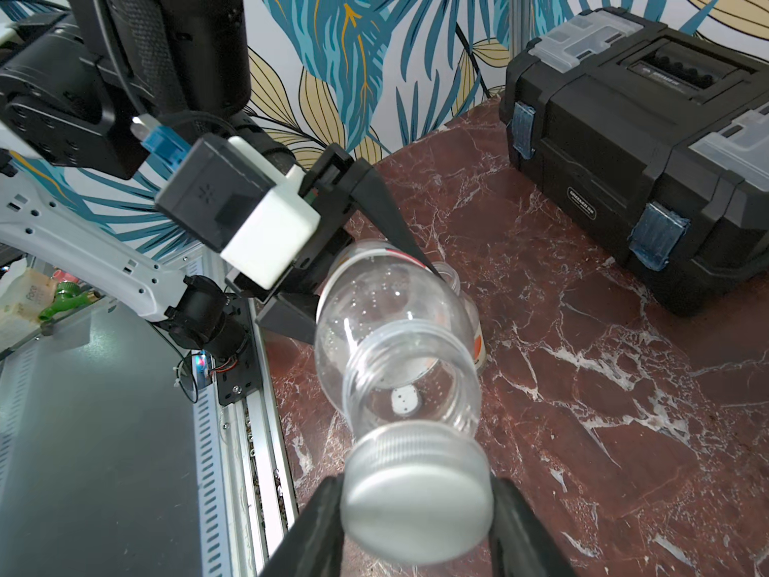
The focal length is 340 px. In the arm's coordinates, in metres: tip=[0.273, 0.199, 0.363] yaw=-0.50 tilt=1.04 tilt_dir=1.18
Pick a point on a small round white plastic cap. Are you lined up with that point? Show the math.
Small round white plastic cap: pixel (418, 498)
Where the gripper would land if lowered vertically: (420, 495)
Offset right in the image ≈ 0.002 m
Offset up in the image ≈ -0.001 m
Image right, in the arm's axes = (cos(yaw), sin(yaw)) = (cos(-0.50), sin(-0.50)) = (0.878, -0.479)
Image up, in the arm's axes = (-sin(yaw), cos(yaw)) = (0.479, 0.878)
Move = offset right × image right + offset up × image up = 0.002 × (0.878, -0.479) + (-0.001) × (0.479, 0.878) = (0.001, -0.002) m
Target = tip + move = (0.273, 0.199) + (0.001, -0.002) = (0.274, 0.197) m
Length of the move = √(0.001² + (-0.002)²) = 0.002 m
Lined up (within 0.02 m)? 0.002 < 0.02, so yes
